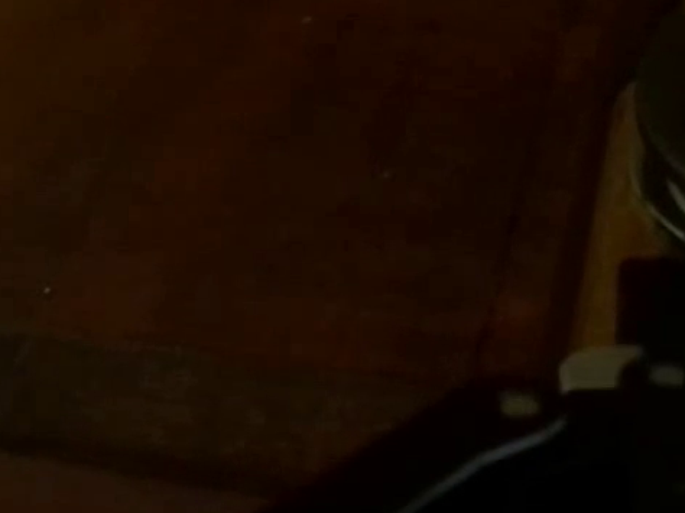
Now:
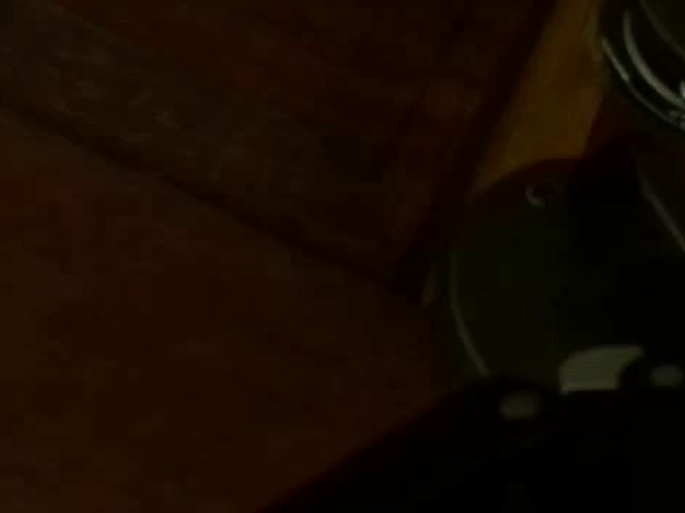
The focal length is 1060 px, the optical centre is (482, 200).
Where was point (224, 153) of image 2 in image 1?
[316, 436]
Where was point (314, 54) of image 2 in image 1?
[379, 305]
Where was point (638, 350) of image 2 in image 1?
on the gripper
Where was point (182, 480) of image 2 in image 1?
out of view
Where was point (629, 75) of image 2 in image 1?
out of view
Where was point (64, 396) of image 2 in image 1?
out of view
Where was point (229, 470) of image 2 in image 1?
out of view
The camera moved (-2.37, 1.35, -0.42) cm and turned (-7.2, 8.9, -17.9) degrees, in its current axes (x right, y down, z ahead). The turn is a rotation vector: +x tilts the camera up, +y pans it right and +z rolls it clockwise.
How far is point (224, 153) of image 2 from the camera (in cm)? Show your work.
Match in image 1: (316, 436)
Lens distortion: small
Corrected for the turn = (316, 436) rotated by (7.2, -8.9, 17.9) degrees = (102, 219)
Parallax in x = 102 − 224 = -122 px
Pixels from centre = 102 − 482 = -380 px
Depth = (focal length × move right − pixels from centre × move ahead) ÷ parallax = (1060 × (-2.37) − (-380) × (-0.42)) ÷ (-122) = (-2512.2 − 159.6) ÷ (-122) = -2671.8 ÷ (-122) = 21.9 cm
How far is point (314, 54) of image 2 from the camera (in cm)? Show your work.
Match in image 1: (379, 305)
Lens distortion: small
Corrected for the turn = (379, 305) rotated by (7.2, -8.9, 17.9) degrees = (204, 111)
Parallax in x = 204 − 314 = -110 px
Pixels from centre = 204 − 482 = -278 px
Depth = (focal length × move right − pixels from centre × move ahead) ÷ parallax = (1060 × (-2.37) − (-278) × (-0.42)) ÷ (-110) = (-2512.2 − 116.76) ÷ (-110) = -2628.96 ÷ (-110) = 23.9 cm
